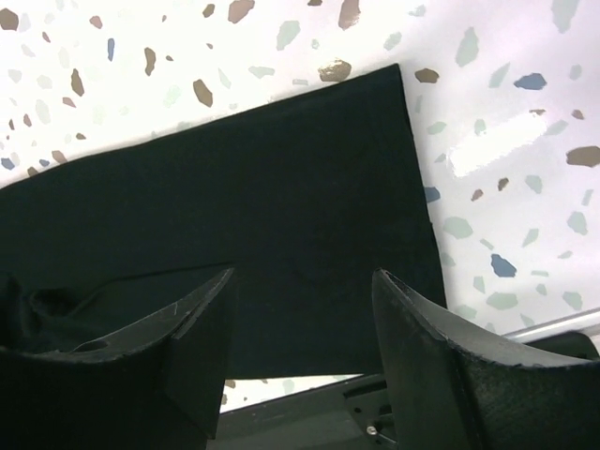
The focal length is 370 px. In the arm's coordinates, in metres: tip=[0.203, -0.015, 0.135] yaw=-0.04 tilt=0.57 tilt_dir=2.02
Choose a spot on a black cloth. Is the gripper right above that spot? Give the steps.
Black cloth: pixel (296, 191)
Spot straight below the gripper: (357, 193)
Gap right in the picture ≈ -0.045 m
Gap up in the picture ≈ -0.002 m
Picture right, in the arm's axes = (cos(yaw), sin(yaw)) = (cos(-0.04), sin(-0.04)) = (0.999, -0.040)
Picture up, in the arm's axes = (-sin(yaw), cos(yaw)) = (0.040, 0.999)
Move = gap right · picture right + gap up · picture up = -0.045 · (0.999, -0.040) + (-0.002) · (0.040, 0.999) = (-0.045, 0.000) m
New position = tip + move = (0.203, -0.015) + (-0.045, 0.000) = (0.158, -0.015) m
Length of the move = √((-0.045)² + 0.000²) = 0.045 m
Lined up (within 0.02 m)? 0.045 ≥ 0.02, so no
